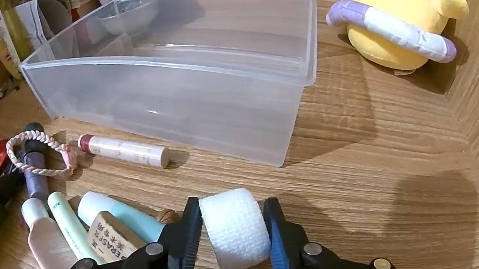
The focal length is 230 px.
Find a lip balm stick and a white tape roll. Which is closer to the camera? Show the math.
Lip balm stick: at (149, 154), depth: about 15.0 cm
White tape roll: at (233, 220), depth: about 9.2 cm
Compare the depths: 9.2 < 15.0
Closer: white tape roll
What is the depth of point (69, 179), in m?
0.15
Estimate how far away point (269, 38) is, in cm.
23.5
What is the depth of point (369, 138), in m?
0.16
